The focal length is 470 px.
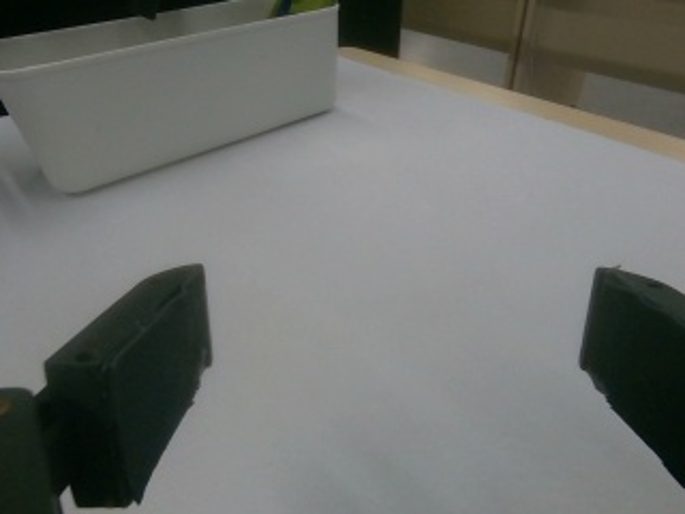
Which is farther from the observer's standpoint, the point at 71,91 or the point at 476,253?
the point at 71,91

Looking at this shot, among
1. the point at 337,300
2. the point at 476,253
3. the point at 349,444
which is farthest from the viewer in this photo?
the point at 476,253

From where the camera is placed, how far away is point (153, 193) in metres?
0.355

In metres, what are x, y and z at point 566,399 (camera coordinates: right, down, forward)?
(0.101, 0.064, 0.206)

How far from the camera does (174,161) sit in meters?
0.389

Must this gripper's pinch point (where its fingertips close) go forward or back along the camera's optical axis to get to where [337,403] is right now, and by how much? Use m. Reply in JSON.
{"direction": "forward", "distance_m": 0.098}

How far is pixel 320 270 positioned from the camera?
281mm

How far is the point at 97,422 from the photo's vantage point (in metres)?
0.063

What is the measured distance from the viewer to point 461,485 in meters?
0.179

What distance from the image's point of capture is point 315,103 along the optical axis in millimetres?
445

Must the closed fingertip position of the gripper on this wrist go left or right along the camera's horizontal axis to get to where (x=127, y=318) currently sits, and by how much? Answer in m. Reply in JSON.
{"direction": "left", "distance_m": 0.045}

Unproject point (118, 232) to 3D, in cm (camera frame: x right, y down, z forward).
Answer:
(-15.2, -1.7, 31.8)

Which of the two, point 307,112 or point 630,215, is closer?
point 630,215

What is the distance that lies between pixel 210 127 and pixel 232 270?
0.164 m

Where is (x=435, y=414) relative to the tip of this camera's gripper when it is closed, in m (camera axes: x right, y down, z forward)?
(0.030, 0.063, 0.091)

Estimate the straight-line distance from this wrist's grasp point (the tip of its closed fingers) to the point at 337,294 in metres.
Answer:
0.154

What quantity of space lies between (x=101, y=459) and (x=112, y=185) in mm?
346

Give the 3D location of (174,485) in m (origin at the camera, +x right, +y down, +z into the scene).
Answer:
(-0.066, 0.090, 0.185)

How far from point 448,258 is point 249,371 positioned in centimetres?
13.6

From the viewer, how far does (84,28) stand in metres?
0.406

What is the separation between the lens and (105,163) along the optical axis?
1.166 feet

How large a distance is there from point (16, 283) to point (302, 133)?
0.252 metres

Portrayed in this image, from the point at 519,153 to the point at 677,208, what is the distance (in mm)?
123

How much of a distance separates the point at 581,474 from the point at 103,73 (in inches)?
14.37

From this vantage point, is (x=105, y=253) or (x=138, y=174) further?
(x=138, y=174)

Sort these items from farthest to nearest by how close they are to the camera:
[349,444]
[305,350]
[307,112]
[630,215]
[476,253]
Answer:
1. [307,112]
2. [630,215]
3. [476,253]
4. [305,350]
5. [349,444]

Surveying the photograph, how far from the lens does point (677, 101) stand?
1394 millimetres
